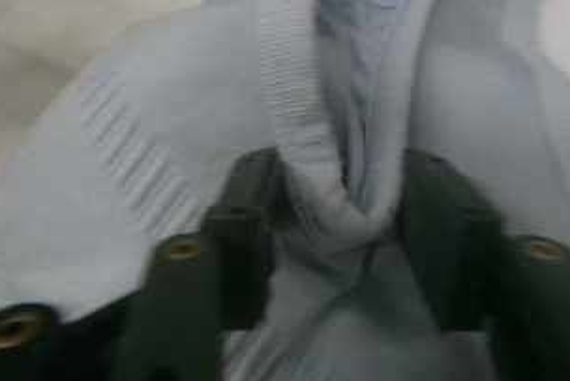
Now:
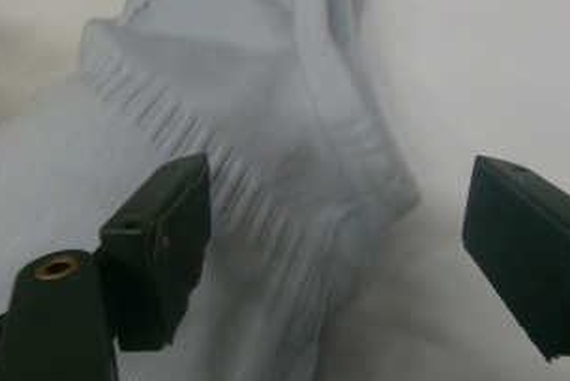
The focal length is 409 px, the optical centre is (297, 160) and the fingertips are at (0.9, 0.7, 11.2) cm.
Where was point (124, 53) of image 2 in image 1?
[314, 40]
